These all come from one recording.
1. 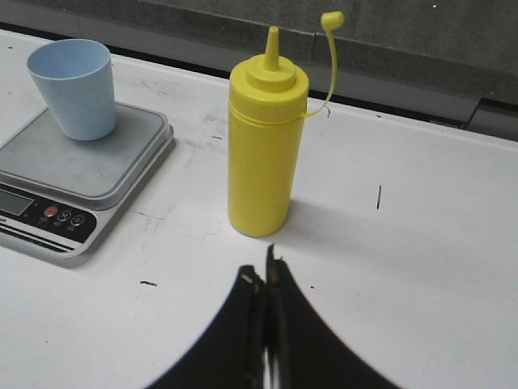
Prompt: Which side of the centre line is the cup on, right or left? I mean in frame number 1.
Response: left

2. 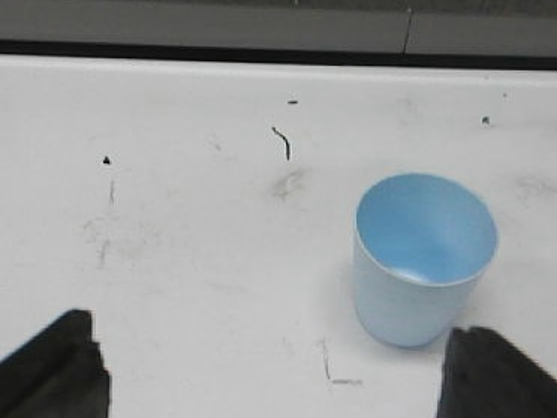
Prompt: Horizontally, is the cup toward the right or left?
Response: right

